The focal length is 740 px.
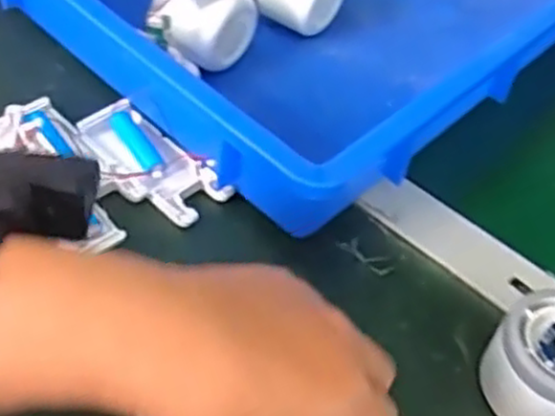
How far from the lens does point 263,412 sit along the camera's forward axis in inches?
10.54

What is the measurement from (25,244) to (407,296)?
0.765 feet

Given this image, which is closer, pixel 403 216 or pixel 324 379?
pixel 324 379

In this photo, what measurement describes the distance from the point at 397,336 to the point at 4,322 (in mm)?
226

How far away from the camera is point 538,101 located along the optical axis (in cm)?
63.0

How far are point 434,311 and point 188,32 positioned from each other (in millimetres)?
228

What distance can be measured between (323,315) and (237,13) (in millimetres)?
267

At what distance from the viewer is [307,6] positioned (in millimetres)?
526

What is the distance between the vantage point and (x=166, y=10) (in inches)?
17.88

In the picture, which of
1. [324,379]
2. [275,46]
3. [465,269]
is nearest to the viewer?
[324,379]

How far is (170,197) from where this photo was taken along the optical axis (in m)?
0.444

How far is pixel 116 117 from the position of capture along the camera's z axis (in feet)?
1.563

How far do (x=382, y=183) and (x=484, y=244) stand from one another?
7.2 cm

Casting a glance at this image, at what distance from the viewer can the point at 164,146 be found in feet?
1.570

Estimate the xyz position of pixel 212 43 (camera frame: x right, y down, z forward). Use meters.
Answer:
(-0.043, -0.110, 0.488)

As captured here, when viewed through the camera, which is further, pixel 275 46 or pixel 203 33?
pixel 275 46

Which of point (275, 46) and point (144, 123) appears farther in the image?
point (275, 46)

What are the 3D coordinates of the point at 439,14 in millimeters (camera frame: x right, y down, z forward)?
(135, -161, 601)

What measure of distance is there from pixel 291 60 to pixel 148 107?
0.116m

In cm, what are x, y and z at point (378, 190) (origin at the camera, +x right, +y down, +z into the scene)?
(6.3, -1.1, 46.5)

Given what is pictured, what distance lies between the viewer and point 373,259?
0.442m

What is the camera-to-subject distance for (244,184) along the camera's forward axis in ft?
1.465

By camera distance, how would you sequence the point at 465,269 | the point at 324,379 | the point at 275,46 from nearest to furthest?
the point at 324,379, the point at 465,269, the point at 275,46
